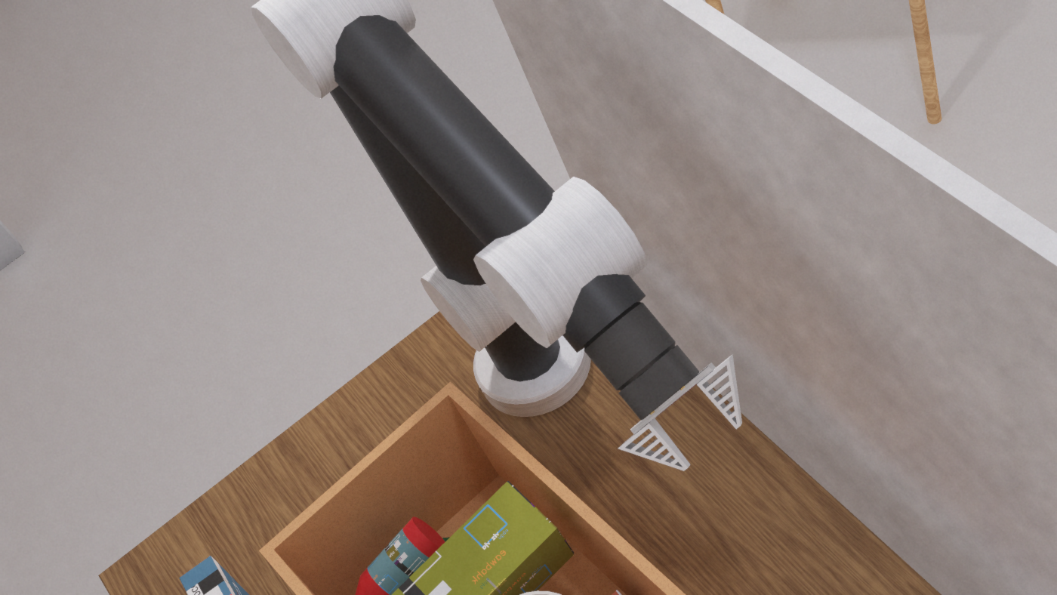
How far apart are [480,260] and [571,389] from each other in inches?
17.94

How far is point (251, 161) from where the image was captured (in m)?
3.610

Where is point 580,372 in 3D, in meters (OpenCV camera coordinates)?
(0.060, 0.086, 1.754)

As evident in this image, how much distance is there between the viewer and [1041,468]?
4.124 feet

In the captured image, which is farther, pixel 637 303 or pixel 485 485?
pixel 485 485

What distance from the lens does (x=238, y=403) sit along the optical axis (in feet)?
10.400

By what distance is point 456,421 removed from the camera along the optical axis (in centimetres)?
163.2

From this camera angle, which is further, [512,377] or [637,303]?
[512,377]

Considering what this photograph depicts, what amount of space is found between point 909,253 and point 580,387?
2.066 ft

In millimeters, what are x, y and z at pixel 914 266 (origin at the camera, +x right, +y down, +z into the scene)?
(302, -25, 1203)

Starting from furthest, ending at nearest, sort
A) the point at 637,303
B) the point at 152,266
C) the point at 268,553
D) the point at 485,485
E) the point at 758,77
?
1. the point at 152,266
2. the point at 485,485
3. the point at 268,553
4. the point at 637,303
5. the point at 758,77

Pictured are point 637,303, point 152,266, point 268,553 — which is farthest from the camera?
point 152,266

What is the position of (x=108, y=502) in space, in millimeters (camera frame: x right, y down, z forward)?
(-852, 416, 3118)

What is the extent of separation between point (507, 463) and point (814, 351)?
33.6cm

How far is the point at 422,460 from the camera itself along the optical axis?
162.8cm

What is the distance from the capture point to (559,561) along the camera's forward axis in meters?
1.515

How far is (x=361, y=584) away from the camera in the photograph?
1.582 m

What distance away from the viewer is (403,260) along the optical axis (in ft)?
10.723

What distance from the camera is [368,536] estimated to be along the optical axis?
1635mm

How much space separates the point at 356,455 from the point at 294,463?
8.1 cm

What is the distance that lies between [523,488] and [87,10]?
2982mm

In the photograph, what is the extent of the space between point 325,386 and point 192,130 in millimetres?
949
